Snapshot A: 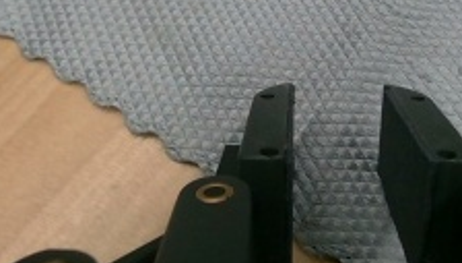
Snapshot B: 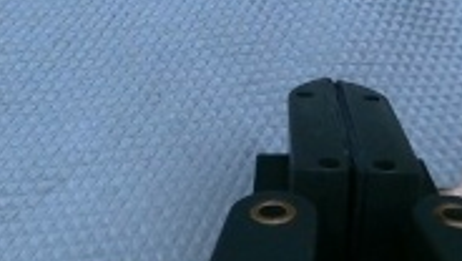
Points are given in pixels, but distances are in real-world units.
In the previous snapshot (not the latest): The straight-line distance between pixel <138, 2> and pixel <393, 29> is 7 cm.
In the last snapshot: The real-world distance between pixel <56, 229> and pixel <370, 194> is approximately 6 cm.
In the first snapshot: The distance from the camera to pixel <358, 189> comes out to 10 cm.
